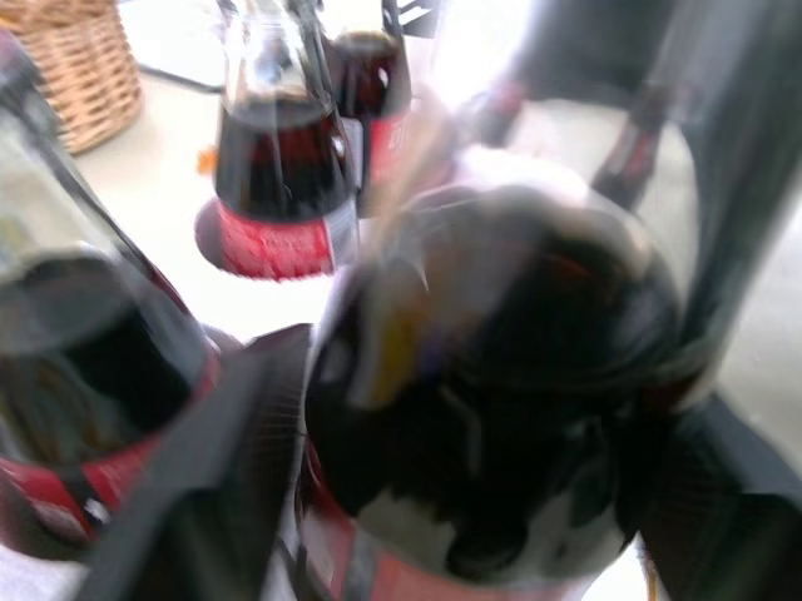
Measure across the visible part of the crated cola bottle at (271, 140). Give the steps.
Physical size ≈ 4.0 cm
Endpoints: (219, 145), (343, 134)
Size in pixels = √((343 − 219)² + (145 − 134)²) = 124 px
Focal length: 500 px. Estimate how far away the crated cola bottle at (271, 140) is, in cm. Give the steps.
Depth = focal length × physical size ÷ size in pixels = 500 × 4.0 ÷ 124 = 16.1 cm
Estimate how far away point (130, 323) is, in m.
0.100
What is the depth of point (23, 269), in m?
0.088
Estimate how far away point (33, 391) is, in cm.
9.3
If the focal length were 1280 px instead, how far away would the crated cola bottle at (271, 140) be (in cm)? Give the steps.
Depth = focal length × physical size ÷ size in pixels = 1280 × 4.0 ÷ 124 = 41.3 cm
